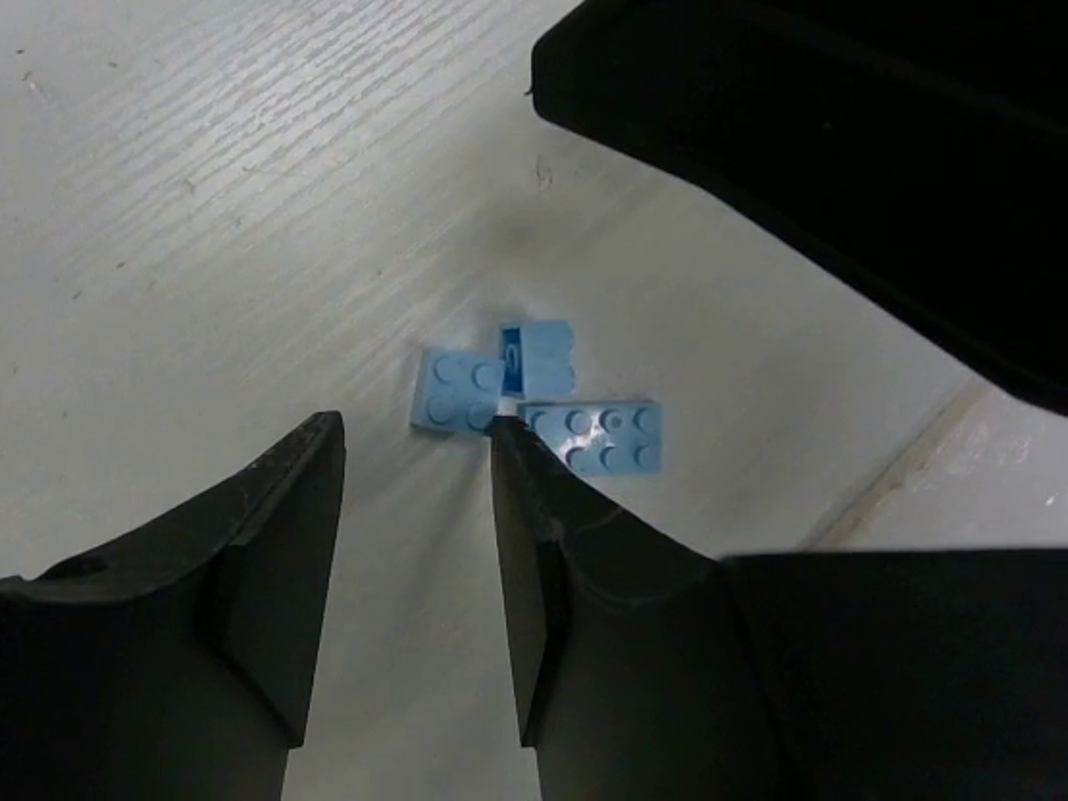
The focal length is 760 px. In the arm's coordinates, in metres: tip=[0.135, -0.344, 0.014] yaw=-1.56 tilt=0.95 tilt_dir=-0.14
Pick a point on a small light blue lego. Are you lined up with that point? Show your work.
Small light blue lego: at (458, 382)
Spot straight below the gripper: (422, 430)
Offset right in the picture ≈ 0.007 m
Offset up in the picture ≈ 0.009 m
Picture right, in the arm's axes = (cos(yaw), sin(yaw)) = (cos(-1.56), sin(-1.56)) = (0.011, -1.000)
Picture up, in the arm's axes = (-sin(yaw), cos(yaw)) = (1.000, 0.011)
Move = offset right * picture right + offset up * picture up = 0.007 * (0.011, -1.000) + 0.009 * (1.000, 0.011) = (0.009, -0.007) m
Target = tip + move = (0.135, -0.344) + (0.009, -0.007) = (0.144, -0.351) m
Distance to move = sqrt(0.009^2 + (-0.007)^2) = 0.011 m
Lined up (within 0.02 m)? 0.011 < 0.02, so yes
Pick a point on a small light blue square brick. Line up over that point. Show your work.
Small light blue square brick: at (535, 349)
Spot straight below the gripper: (422, 430)
Offset right in the picture ≈ 0.022 m
Offset up in the picture ≈ 0.016 m
Picture right, in the arm's axes = (cos(yaw), sin(yaw)) = (cos(-1.56), sin(-1.56)) = (0.011, -1.000)
Picture up, in the arm's axes = (-sin(yaw), cos(yaw)) = (1.000, 0.011)
Move = offset right * picture right + offset up * picture up = 0.022 * (0.011, -1.000) + 0.016 * (1.000, 0.011) = (0.016, -0.022) m
Target = tip + move = (0.135, -0.344) + (0.016, -0.022) = (0.151, -0.366) m
Distance to move = sqrt(0.016^2 + (-0.022)^2) = 0.027 m
Lined up to begin with (within 0.02 m)? 0.027 >= 0.02, so no
